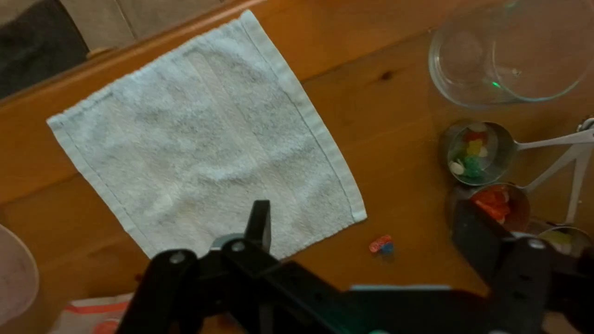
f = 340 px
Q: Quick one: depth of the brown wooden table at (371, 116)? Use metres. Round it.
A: Around 0.33 metres
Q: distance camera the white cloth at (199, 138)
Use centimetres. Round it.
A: Around 33 centimetres
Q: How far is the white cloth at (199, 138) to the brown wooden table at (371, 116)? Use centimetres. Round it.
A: Around 17 centimetres
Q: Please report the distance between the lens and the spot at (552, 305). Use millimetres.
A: Around 117 millimetres
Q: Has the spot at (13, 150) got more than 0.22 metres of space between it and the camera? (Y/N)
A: Y
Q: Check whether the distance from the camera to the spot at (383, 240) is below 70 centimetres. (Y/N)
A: Y
